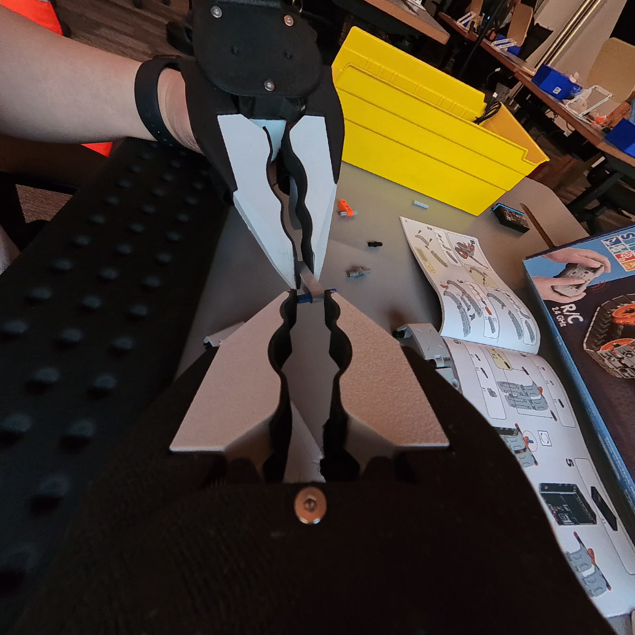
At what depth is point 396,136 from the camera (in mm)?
348

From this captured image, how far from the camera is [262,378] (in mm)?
82

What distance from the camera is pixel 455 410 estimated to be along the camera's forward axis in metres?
0.073

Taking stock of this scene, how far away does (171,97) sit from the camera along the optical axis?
0.200m

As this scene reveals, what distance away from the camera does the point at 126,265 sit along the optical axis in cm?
16.8

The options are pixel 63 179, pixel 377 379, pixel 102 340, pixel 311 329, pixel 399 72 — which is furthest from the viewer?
pixel 399 72

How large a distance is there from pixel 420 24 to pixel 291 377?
165.5 cm

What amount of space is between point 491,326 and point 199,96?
294 mm

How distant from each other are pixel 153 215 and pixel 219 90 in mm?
96

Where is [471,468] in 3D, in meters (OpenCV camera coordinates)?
(0.033, 0.033, 0.060)

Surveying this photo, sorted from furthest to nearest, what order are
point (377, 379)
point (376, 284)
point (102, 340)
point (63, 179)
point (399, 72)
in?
point (399, 72)
point (63, 179)
point (376, 284)
point (102, 340)
point (377, 379)

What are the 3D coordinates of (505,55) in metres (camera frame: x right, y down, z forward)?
(1.644, -2.295, 2.401)

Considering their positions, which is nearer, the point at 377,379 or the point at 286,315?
the point at 377,379

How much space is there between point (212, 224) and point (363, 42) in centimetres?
43.8

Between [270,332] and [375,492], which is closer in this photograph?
[375,492]

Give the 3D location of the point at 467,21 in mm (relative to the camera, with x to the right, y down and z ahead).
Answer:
(1721, -3414, 3145)

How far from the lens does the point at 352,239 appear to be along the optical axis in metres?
0.297

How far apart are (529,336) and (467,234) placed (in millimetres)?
171

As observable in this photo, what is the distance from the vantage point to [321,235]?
16.9 centimetres

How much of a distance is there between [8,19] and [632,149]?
98.29 inches

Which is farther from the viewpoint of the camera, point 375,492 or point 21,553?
point 21,553

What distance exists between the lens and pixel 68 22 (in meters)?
1.699

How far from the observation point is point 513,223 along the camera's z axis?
44.5 centimetres
